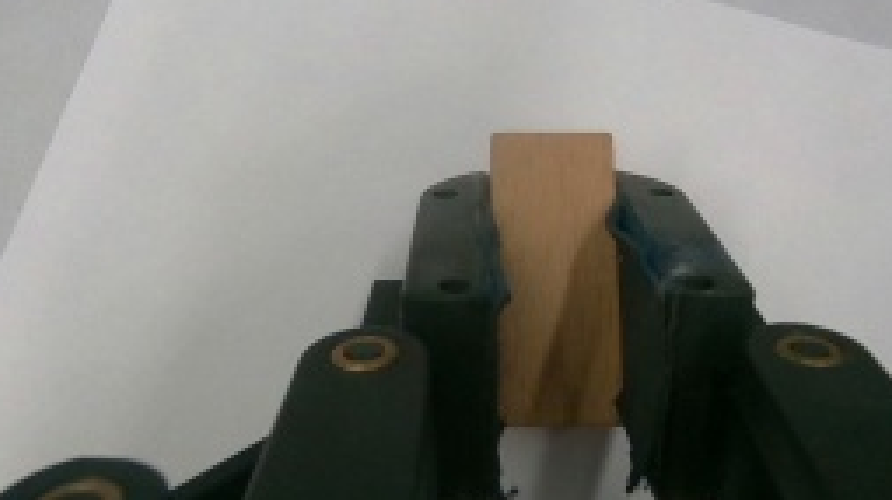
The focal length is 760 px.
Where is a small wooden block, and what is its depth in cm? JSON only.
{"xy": [554, 277], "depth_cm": 9.8}
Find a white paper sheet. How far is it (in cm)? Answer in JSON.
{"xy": [292, 134], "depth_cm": 11.7}
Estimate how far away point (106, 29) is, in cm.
12.0
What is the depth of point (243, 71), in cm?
11.9
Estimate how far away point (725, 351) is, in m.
0.081
